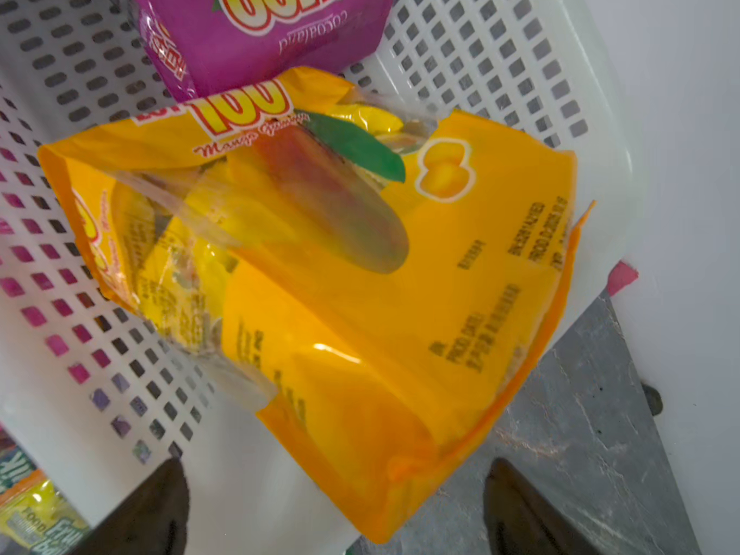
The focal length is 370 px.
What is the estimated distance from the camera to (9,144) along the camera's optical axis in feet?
0.445

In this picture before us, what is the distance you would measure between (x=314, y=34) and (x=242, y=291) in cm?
14.1

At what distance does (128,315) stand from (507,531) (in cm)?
15.6

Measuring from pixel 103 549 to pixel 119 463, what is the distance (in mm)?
51

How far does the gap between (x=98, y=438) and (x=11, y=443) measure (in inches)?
2.85

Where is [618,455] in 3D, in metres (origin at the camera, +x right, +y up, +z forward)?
(0.207, -0.140, 0.335)

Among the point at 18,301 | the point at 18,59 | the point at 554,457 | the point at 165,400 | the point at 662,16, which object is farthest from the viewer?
the point at 554,457

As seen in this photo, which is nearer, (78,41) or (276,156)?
(276,156)

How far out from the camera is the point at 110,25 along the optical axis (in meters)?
0.188

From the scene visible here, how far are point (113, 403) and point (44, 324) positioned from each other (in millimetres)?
32

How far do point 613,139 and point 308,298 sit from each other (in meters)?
0.185

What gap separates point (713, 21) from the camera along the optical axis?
228 millimetres

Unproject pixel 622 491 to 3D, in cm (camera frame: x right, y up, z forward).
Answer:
(21.0, -16.8, 33.5)

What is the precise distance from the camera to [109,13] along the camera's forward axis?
18.8 centimetres

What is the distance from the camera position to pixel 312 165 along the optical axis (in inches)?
5.45

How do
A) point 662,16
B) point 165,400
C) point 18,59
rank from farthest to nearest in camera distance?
point 662,16, point 18,59, point 165,400

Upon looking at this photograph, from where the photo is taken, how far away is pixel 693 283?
0.297m

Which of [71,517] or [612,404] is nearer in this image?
[71,517]

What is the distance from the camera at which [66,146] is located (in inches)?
4.17

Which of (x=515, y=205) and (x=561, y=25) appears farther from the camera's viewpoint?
(x=561, y=25)

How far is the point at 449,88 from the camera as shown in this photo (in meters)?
0.236

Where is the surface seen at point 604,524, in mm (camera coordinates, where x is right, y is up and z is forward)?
(190, -189, 325)

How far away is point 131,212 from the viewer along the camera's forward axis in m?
0.106
